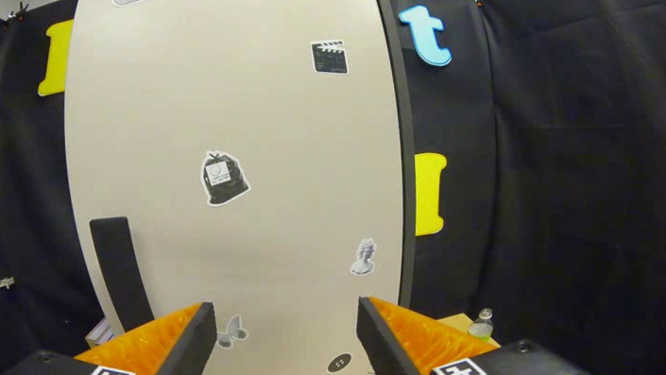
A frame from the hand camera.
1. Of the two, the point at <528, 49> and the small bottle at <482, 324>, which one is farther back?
point at <528, 49>
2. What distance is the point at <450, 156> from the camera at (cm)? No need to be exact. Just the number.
94
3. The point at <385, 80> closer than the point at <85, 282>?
Yes
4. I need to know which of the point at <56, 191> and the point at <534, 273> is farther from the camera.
point at <534, 273>
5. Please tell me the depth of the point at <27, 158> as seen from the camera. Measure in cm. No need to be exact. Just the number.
57
